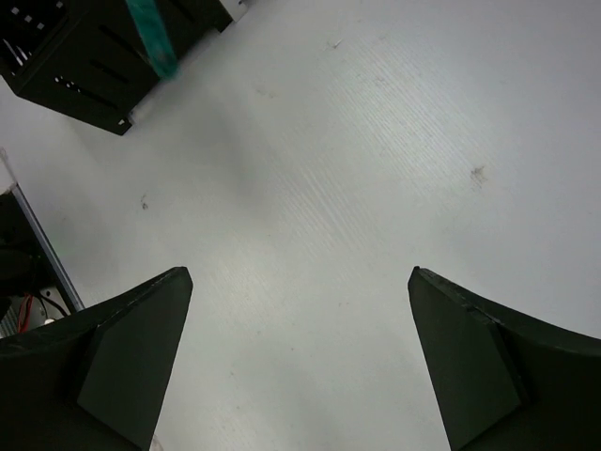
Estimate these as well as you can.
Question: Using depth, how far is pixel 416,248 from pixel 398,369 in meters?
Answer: 0.117

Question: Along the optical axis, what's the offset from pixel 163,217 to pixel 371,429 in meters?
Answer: -0.067

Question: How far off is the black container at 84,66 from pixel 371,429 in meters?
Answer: 0.436

